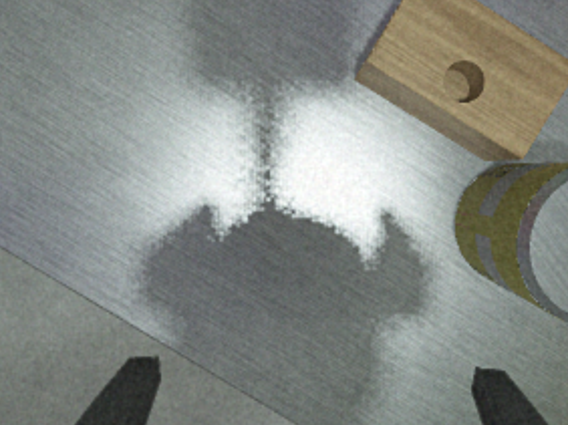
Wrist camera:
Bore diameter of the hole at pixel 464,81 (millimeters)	21
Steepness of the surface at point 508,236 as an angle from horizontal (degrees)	89
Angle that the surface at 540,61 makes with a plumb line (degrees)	90
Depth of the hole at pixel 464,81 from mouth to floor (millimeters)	27
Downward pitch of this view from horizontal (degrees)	86
